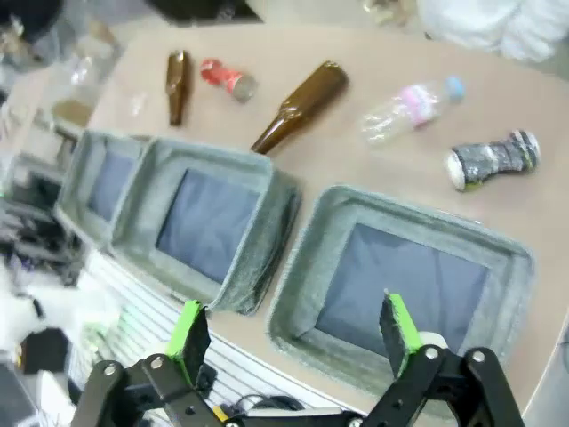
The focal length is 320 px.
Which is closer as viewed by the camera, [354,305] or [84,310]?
[354,305]

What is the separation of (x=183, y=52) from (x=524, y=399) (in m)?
0.901

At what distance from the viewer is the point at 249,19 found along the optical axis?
127.9 centimetres

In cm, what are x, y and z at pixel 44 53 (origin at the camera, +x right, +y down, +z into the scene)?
(-323.0, -222.2, 303.1)

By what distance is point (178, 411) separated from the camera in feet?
0.227

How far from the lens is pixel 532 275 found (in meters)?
0.280

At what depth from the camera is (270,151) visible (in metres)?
0.541

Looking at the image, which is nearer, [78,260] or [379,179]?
[379,179]

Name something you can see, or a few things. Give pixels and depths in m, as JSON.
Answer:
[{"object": "black can", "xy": [491, 160], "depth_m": 0.357}, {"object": "Can basket", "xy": [427, 213], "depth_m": 0.341}]

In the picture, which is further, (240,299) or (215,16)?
(215,16)

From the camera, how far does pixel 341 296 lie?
43.7cm

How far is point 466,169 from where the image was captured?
362mm

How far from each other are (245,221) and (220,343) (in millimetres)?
318

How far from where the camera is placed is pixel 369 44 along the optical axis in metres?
0.506

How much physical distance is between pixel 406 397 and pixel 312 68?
568 mm

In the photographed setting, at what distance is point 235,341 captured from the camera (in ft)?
1.629

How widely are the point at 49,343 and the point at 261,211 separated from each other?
182.3 cm

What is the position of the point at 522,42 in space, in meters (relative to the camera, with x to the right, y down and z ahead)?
(0.450, -0.336, 0.423)
